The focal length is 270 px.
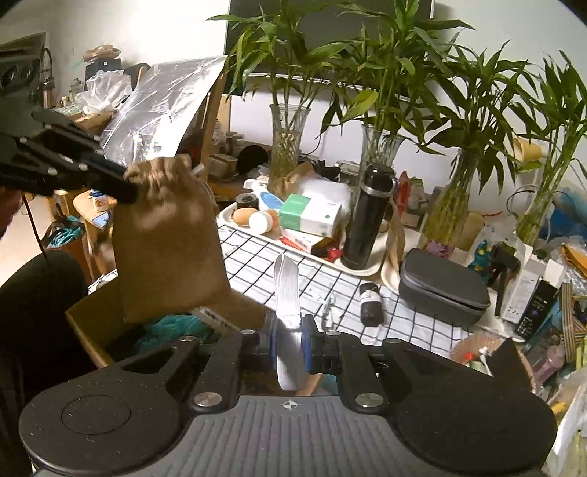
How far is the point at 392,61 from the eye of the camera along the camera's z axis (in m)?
0.439

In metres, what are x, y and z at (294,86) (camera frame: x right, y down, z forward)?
(0.014, -0.432, 0.609)

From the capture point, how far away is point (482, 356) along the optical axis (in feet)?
1.321

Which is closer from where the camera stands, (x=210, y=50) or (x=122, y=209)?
(x=122, y=209)

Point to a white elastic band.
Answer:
[286, 290]

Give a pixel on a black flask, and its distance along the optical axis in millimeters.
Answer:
(366, 217), 542 millimeters

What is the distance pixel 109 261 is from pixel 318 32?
1.385 m

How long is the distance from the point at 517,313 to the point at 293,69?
788 millimetres

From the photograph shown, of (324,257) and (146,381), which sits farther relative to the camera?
(324,257)

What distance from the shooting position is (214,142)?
1272 millimetres

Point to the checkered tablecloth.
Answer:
[257,257]

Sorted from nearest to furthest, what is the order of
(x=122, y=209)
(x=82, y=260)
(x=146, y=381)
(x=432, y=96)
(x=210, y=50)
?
(x=146, y=381) < (x=122, y=209) < (x=432, y=96) < (x=82, y=260) < (x=210, y=50)

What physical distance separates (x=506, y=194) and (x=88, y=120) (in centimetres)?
170.3

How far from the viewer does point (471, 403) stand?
1.86 inches

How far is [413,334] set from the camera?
478mm

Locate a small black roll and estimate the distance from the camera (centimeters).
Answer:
[370,305], 49.8 centimeters

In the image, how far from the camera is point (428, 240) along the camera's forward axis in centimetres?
65.0

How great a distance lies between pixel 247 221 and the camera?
0.688 meters

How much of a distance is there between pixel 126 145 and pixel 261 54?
0.557m

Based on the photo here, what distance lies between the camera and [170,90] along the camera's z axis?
780 mm

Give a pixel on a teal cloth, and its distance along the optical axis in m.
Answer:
[169, 327], 0.313 m

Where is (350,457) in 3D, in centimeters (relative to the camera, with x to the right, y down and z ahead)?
(1.1, 3.8, 4.1)

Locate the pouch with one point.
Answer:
(165, 239)
